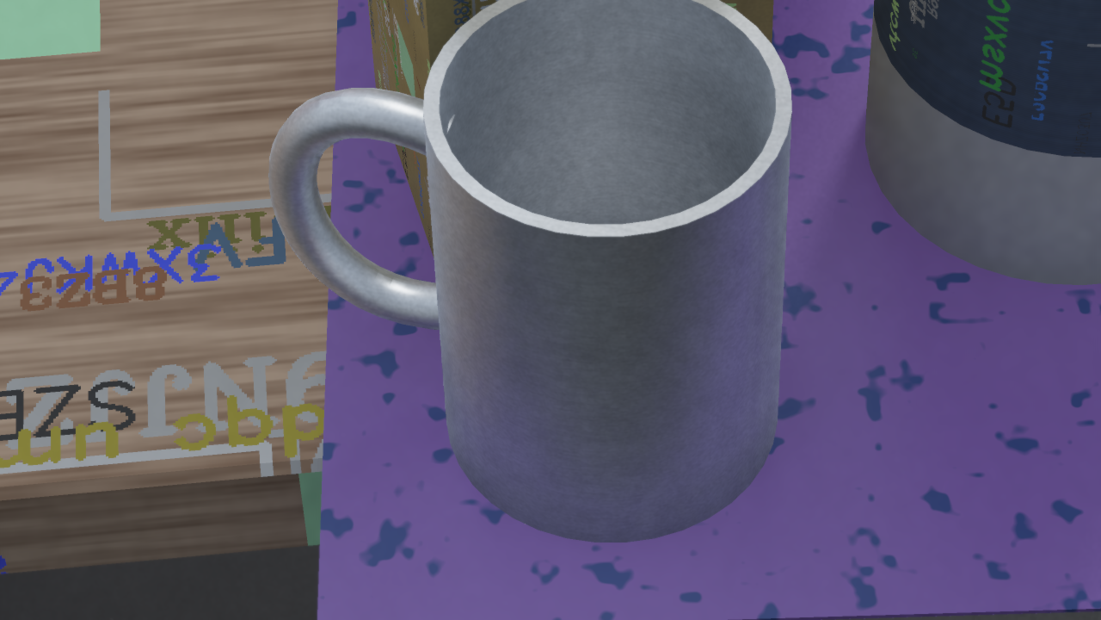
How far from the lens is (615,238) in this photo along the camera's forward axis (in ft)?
1.936

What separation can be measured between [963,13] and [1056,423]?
0.089 m

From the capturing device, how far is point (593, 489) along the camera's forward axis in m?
0.646

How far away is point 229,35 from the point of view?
0.761 meters

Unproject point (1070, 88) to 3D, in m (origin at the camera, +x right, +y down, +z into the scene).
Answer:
(0.106, -0.045, 0.658)

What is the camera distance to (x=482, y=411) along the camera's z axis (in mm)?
646

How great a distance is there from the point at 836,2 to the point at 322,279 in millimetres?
162

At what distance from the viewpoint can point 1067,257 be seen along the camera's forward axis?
696 millimetres

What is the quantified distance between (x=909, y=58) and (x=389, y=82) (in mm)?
118

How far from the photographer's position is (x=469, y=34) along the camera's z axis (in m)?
0.625

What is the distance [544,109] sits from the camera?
2.152 feet

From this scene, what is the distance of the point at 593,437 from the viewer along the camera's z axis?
634 mm

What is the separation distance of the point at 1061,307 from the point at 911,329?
1.30 inches

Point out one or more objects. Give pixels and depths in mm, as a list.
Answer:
- mug [575, 318]: 608 mm

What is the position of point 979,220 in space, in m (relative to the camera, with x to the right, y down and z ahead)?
(0.092, -0.019, 0.696)

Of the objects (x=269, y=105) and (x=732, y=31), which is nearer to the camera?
(x=732, y=31)

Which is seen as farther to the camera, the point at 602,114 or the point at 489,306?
the point at 602,114
